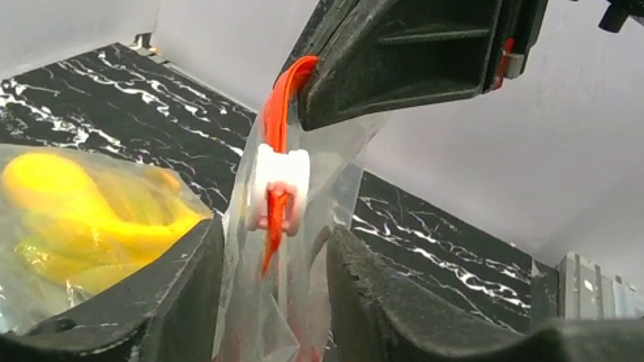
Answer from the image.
**Question:** sideways move needed to align with the white slider located at (285, 171) in cm? Answer in a sentence.
**Answer:** Measured left/right from the fingertips, the white slider located at (285, 171) sits 0.4 cm right.

**Question:** The gripper tips — how far from the bag located at (274, 312) in cm? Answer in a sentence.
**Answer:** Right now, the bag located at (274, 312) is 2.6 cm from the gripper tips.

**Question:** Say the depth of the white slider located at (285, 171). Use cm. Answer in a sentence.
**Answer:** From where the picture was taken, the white slider located at (285, 171) is about 13.3 cm away.

